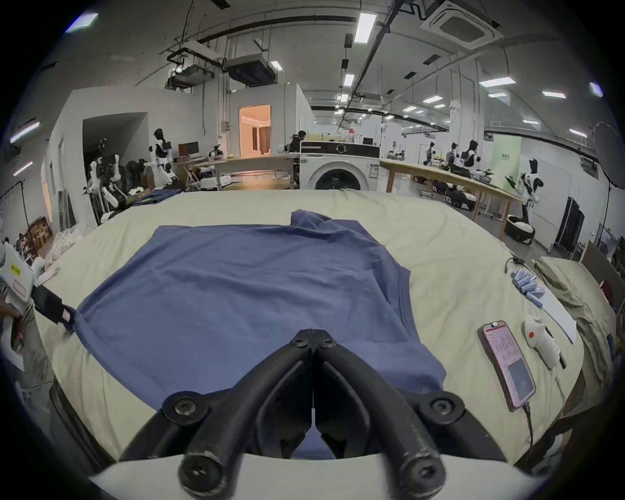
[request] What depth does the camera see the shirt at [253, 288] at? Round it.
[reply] 11 in
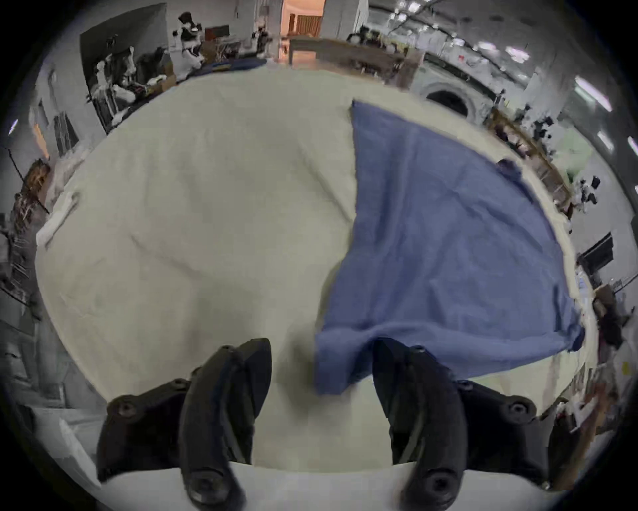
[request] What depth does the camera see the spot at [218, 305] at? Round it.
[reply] 5 in
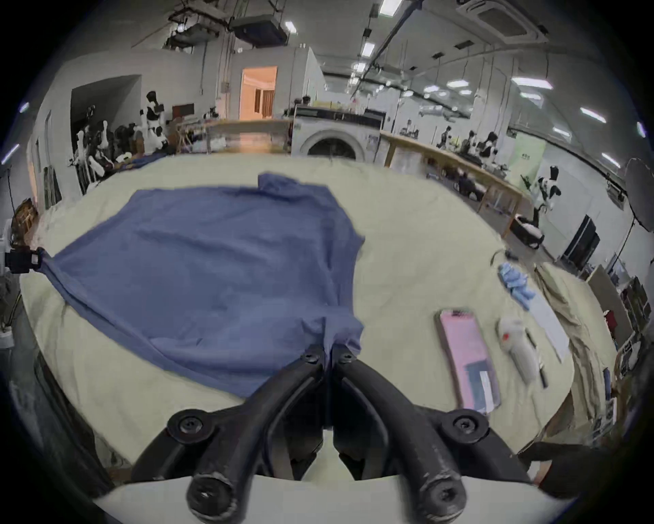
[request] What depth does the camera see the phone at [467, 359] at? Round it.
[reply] 8 in
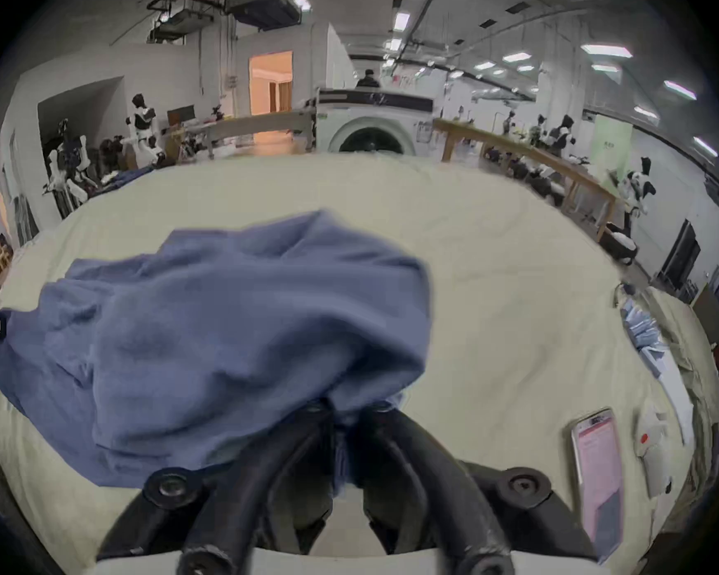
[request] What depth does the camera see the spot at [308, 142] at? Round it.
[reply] 52 in
